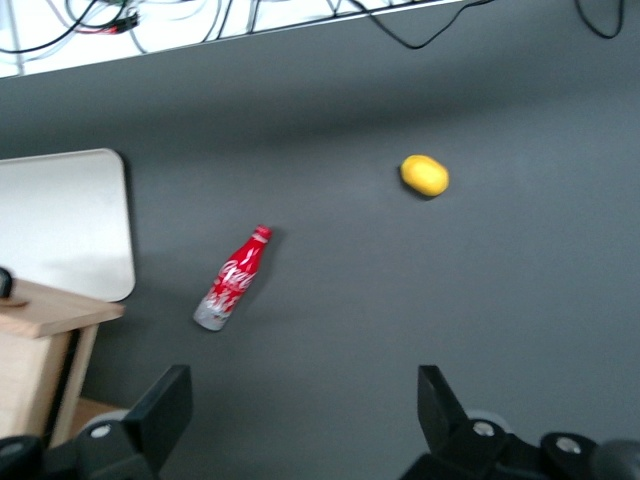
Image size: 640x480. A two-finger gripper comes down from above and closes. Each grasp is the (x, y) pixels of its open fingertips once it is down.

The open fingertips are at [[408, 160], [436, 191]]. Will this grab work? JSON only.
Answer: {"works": false, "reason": "too_narrow"}

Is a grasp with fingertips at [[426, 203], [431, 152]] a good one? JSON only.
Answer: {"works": true}

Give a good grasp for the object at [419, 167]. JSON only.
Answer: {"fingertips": [[416, 201], [431, 152]]}

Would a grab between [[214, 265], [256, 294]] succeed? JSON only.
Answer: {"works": true}

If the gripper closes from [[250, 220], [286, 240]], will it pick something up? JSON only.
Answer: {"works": false, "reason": "off_balance"}

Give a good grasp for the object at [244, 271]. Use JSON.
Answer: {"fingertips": [[220, 264], [255, 287]]}

